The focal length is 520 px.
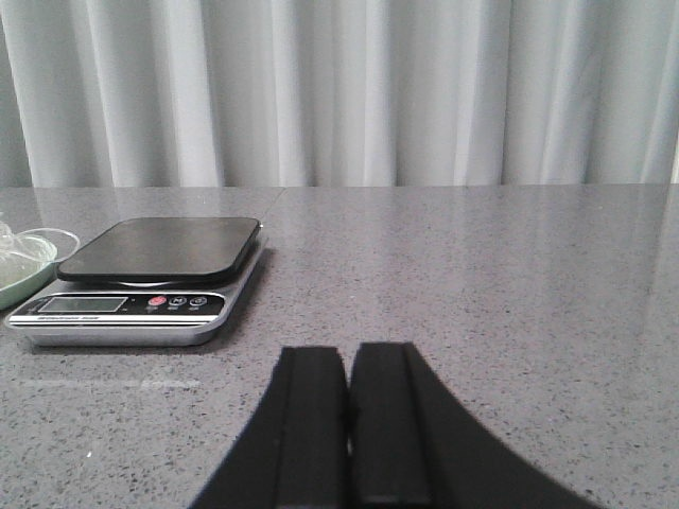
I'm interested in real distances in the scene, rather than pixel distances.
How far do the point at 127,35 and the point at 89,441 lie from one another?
2.157 ft

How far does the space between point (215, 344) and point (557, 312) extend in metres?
0.249

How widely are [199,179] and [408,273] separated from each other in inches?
18.13

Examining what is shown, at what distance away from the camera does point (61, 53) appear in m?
0.781

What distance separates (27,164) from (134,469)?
0.743 m

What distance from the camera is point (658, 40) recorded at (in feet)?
2.328

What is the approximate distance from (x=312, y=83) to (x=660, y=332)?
22.25 inches

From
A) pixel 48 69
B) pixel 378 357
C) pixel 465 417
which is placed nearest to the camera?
pixel 465 417

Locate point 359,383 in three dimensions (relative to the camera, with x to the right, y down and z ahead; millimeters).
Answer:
(4, 26, 95)

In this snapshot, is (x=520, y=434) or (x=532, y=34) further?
(x=532, y=34)

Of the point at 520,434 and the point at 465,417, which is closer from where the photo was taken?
the point at 465,417

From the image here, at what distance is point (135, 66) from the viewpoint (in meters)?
0.777

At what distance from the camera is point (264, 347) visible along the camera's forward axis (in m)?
0.350

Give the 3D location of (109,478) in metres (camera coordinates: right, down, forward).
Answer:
(-0.104, 0.109, 0.243)

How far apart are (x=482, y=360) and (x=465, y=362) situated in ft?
0.038

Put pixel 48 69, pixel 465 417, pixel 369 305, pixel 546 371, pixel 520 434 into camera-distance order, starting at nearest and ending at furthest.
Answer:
pixel 465 417
pixel 520 434
pixel 546 371
pixel 369 305
pixel 48 69

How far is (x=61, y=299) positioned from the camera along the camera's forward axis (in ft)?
1.238

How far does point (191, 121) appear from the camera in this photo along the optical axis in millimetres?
786

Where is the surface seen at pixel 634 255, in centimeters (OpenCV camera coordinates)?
(28.4, 1.2, 50.0)

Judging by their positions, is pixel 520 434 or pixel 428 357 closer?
pixel 520 434

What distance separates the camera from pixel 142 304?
14.38 inches

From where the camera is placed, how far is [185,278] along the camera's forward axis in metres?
0.384

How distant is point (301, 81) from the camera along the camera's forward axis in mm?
760
